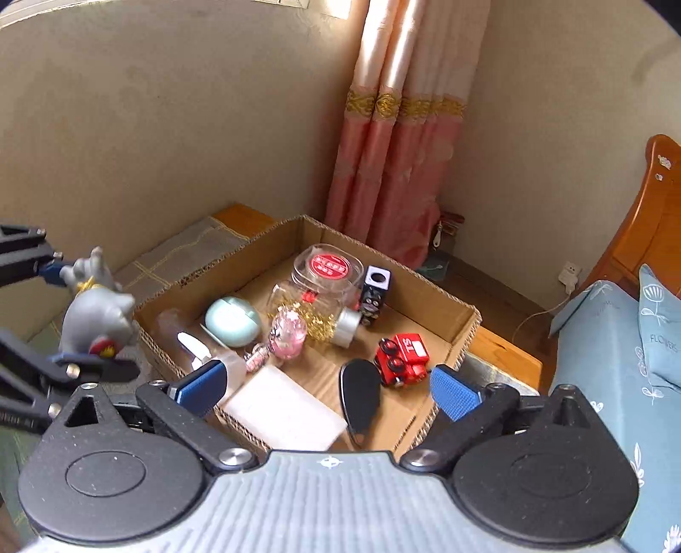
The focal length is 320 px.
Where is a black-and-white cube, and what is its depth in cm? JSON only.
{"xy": [374, 289], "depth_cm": 33.8}
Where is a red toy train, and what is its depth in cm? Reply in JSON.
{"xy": [404, 355], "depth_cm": 30.2}
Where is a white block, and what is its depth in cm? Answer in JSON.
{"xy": [285, 408], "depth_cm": 23.4}
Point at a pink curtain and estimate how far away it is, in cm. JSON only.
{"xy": [396, 170], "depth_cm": 69.7}
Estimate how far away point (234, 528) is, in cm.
3.6
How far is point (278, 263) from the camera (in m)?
0.408
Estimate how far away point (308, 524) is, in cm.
3.9
